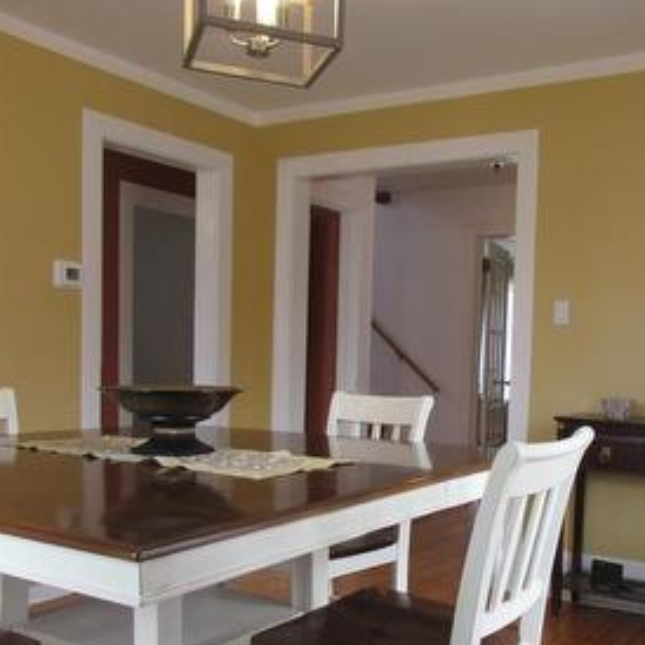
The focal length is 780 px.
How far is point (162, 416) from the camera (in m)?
1.852
